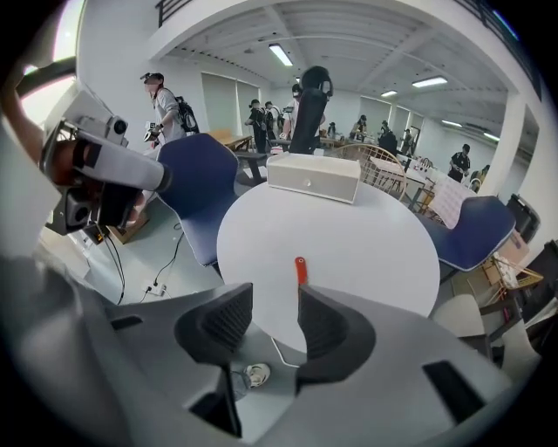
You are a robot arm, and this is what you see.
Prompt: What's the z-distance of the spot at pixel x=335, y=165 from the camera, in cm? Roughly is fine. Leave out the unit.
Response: 32

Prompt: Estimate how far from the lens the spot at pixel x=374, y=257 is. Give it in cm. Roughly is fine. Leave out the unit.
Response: 19

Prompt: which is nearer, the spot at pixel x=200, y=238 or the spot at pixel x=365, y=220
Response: spot at pixel x=365, y=220

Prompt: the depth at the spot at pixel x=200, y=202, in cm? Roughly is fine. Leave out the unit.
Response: 67

